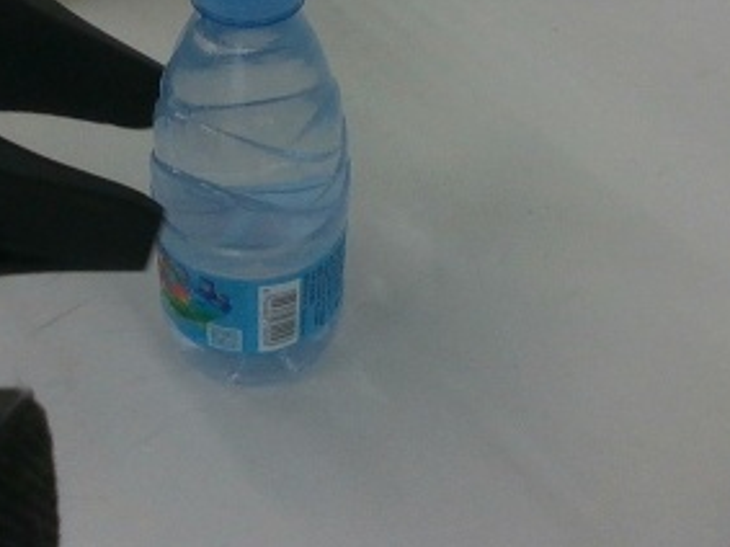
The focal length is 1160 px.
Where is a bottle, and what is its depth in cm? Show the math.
Pixel: (251, 156)
Edge pixels: (150, 153), (346, 153)
Size in pixels = 346 − 150 = 196 px
True size ≈ 5.8 cm
Distance = focal length × true size ÷ size in pixels = 1160 × 5.8 ÷ 196 = 34.3 cm
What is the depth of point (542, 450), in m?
0.406
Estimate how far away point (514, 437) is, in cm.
41.0
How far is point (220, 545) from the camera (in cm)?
37.4
